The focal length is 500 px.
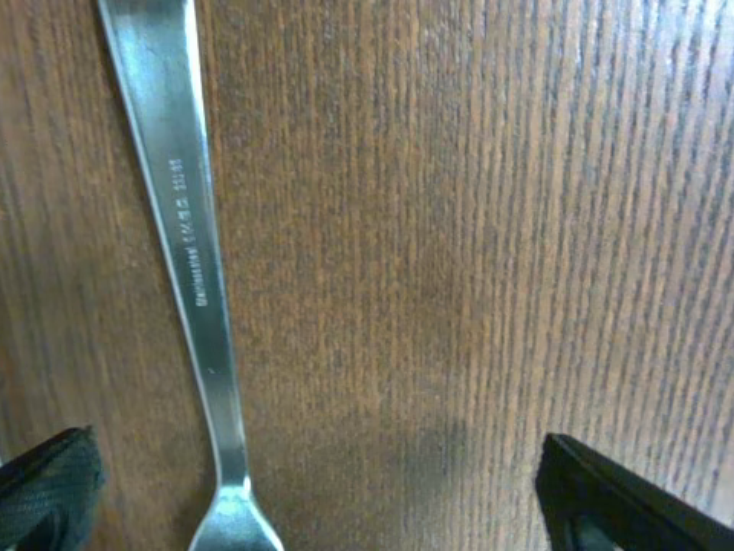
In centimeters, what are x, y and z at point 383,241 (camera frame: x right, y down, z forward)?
(0.3, -0.7, 10.5)

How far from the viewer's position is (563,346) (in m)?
0.11

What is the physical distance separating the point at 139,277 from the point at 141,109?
0.04m

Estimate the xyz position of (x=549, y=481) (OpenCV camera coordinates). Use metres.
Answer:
(0.033, 0.037, 0.094)

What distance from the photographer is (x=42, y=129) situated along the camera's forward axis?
3.89 inches

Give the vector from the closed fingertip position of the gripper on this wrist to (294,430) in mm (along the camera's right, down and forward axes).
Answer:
(-7, 3, 23)

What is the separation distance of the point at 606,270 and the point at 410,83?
55 mm

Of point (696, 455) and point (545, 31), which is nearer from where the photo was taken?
point (545, 31)

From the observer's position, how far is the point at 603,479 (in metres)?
0.08

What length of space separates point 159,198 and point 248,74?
0.103ft

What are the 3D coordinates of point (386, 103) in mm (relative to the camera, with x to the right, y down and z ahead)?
(4, -34, 98)

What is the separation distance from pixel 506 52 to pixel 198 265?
0.07 meters

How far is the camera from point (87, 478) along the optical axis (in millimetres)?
86

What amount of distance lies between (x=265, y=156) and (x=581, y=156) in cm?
6.2

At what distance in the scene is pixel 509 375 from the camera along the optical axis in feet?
0.37

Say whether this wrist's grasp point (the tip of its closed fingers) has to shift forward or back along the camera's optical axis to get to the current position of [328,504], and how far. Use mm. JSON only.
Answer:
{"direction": "forward", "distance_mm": 28}

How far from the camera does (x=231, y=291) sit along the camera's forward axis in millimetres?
108

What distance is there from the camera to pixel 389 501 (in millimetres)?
122

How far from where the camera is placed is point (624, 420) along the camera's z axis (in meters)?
0.12

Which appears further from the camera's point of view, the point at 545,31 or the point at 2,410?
the point at 2,410

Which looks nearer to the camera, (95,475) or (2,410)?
(95,475)

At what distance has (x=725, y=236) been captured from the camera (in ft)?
0.34

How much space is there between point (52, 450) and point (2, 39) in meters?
0.08

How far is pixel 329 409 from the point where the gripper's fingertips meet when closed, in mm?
22

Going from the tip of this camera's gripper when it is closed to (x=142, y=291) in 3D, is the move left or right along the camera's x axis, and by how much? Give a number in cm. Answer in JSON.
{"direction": "left", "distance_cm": 4.1}
